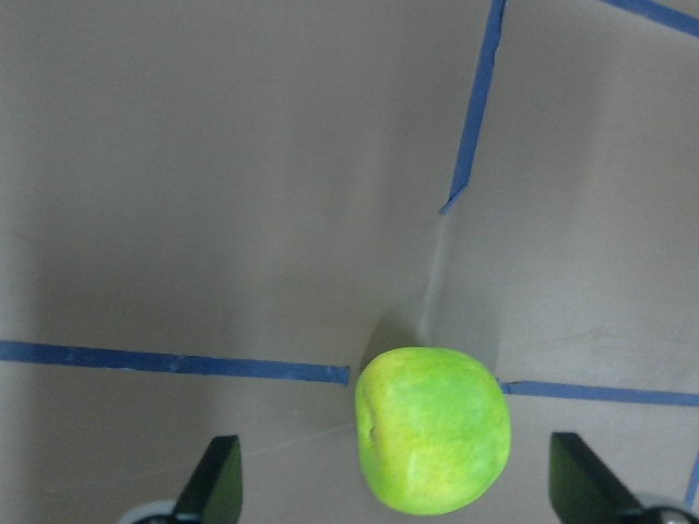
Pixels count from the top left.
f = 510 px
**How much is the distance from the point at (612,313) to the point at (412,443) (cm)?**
18.1cm.

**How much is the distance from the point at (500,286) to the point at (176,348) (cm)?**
18.6cm.

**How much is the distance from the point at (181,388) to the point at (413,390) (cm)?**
12.2cm.

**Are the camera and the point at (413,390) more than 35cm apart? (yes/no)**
No.

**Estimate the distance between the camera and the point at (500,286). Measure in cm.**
30.3cm.

